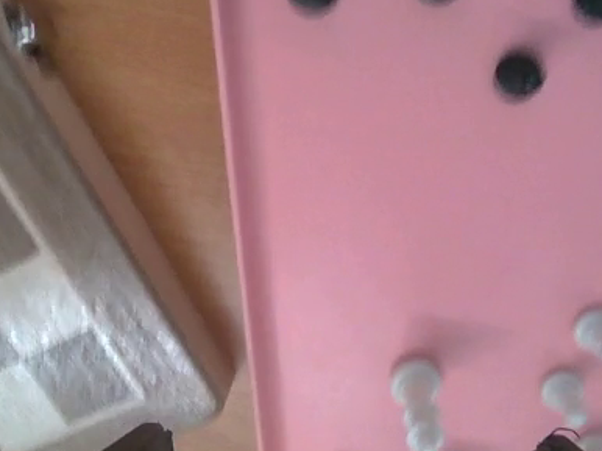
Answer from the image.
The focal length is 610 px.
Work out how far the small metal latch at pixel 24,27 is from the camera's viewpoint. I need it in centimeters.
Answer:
Maybe 20.3 cm.
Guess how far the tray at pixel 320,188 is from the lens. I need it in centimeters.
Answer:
I'd say 21.9 cm.
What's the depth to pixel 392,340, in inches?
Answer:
About 9.2 in from the camera.
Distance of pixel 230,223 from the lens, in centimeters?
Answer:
Estimated at 23.0 cm.
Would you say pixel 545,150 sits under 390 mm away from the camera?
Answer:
Yes
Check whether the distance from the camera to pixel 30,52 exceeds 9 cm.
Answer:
Yes
